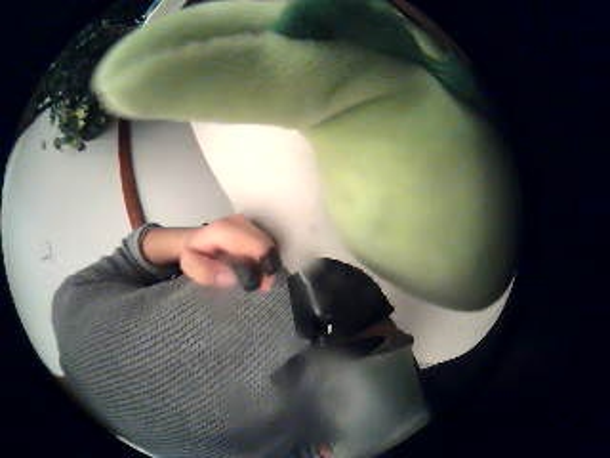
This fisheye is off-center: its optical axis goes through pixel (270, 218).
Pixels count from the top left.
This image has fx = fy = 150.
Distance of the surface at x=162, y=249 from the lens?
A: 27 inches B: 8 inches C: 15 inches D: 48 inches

B: 8 inches

